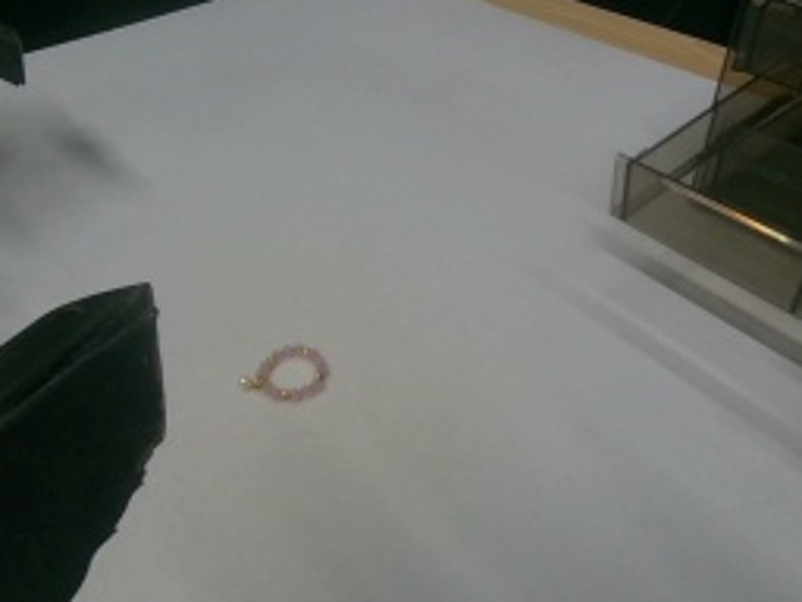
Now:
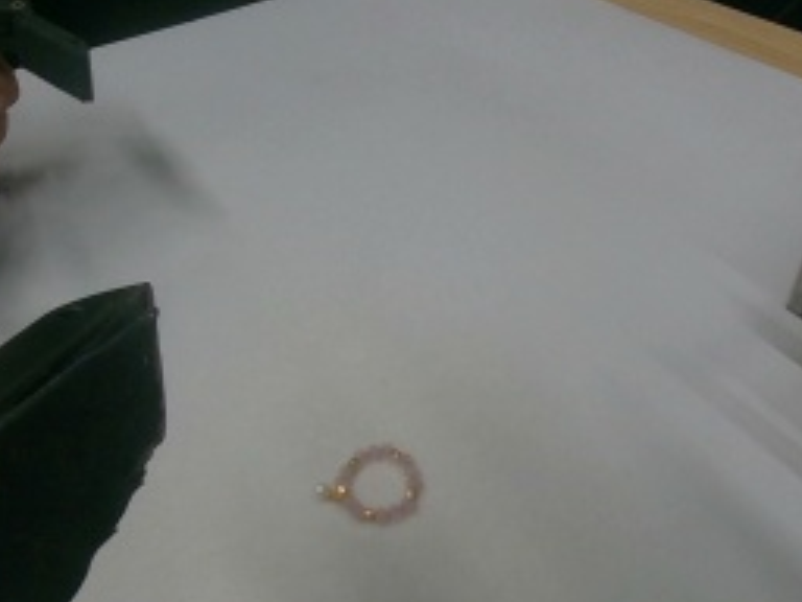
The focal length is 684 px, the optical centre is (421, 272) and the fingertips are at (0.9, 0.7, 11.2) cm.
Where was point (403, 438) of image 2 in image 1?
[312, 339]
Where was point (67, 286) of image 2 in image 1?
[9, 254]
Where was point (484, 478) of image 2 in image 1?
[378, 362]
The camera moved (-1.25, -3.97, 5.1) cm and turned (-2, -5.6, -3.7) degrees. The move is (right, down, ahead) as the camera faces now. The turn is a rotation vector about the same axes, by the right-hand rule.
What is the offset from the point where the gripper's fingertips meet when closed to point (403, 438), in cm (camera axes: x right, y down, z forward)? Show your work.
Match in image 1: (312, 339)
Lens distortion: small
Corrected for the turn = (312, 339) rotated by (2, 5.6, 3.7) degrees = (377, 309)
Disparity in y = 309 - 438 = -129 px
Pixels from centre = 309 - 272 = 37 px
Depth = (focal length * move down - pixels from centre * move ahead) / disparity = (684 * (-3.97) - 37 * 5.1) / (-129) = (-2715.48 - 188.7) / (-129) = -2904.18 / (-129) = 22.5 cm
Right of the camera = (x - centre x) * depth / focal length = (403 - 421) * 22.5 / 684 = -0.6 cm
Down from the camera = (y - centre y) * depth / focal length = (438 - 272) * 22.5 / 684 = 5.5 cm
Offset = (right, down, depth) - fingertips = (-0.6, 5.5, 22.5) - (0.9, 0.7, 11.2) = (-1.5, 4.8, 11.3) cm
Is that point where the fingertips would close? no
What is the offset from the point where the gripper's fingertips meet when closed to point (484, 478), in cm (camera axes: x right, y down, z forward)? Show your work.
Match in image 1: (378, 362)
Lens distortion: small
Corrected for the turn = (378, 362) rotated by (2, 5.6, 3.7) degrees = (440, 337)
Disparity in y = 337 - 478 = -141 px
Pixels from centre = 337 - 272 = 65 px
Depth = (focal length * move down - pixels from centre * move ahead) / disparity = (684 * (-3.97) - 65 * 5.1) / (-141) = (-2715.48 - 331.5) / (-141) = -3046.98 / (-141) = 21.6 cm
Right of the camera = (x - centre x) * depth / focal length = (484 - 421) * 21.6 / 684 = 2.0 cm
Down from the camera = (y - centre y) * depth / focal length = (478 - 272) * 21.6 / 684 = 6.5 cm
Offset = (right, down, depth) - fingertips = (2.0, 6.5, 21.6) - (0.9, 0.7, 11.2) = (1.1, 5.8, 10.4) cm
Is that point where the fingertips would close? no
